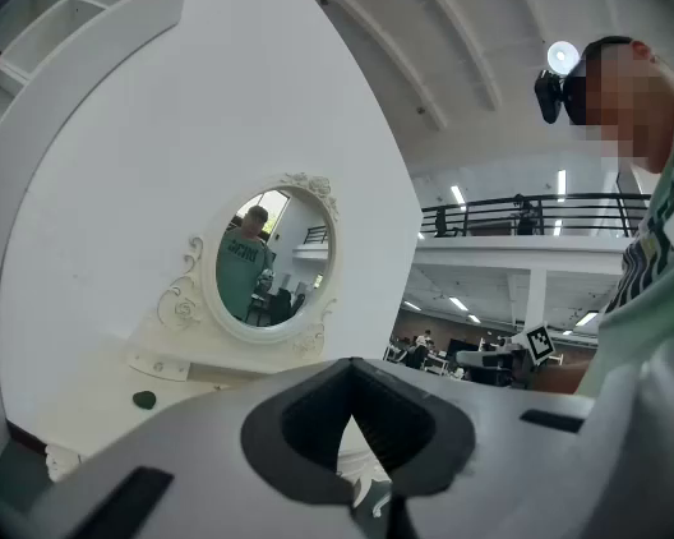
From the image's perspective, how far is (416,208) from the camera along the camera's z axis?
1.367 meters

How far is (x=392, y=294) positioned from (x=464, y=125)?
15.152 feet

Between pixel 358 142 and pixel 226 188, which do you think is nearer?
pixel 226 188

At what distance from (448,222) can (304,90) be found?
3453mm

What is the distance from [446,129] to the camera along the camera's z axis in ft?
11.335

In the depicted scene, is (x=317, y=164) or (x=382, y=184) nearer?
(x=317, y=164)

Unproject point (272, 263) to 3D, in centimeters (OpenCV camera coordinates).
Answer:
(-25.3, -2.2, 73.6)

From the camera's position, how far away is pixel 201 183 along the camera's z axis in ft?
1.728

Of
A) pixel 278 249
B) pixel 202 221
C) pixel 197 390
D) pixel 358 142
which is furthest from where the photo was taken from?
pixel 358 142

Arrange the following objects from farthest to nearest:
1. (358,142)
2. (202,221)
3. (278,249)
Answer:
(358,142), (278,249), (202,221)

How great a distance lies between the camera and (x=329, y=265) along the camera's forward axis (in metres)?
0.872

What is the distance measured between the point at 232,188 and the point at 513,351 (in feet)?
2.826

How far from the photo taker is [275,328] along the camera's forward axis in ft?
2.400

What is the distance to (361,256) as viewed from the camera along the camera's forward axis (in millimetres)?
991

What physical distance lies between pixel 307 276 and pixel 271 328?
264mm

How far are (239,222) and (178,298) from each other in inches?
12.71

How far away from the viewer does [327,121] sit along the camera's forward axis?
31.07 inches

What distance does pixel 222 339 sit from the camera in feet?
1.966

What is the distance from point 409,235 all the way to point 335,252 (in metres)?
0.712

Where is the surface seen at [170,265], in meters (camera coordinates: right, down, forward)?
(-0.513, -0.013, 0.491)

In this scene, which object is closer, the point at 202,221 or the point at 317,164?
the point at 202,221

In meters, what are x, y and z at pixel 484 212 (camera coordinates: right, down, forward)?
(2.622, -1.016, 2.833)

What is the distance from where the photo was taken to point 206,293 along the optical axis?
21.90 inches
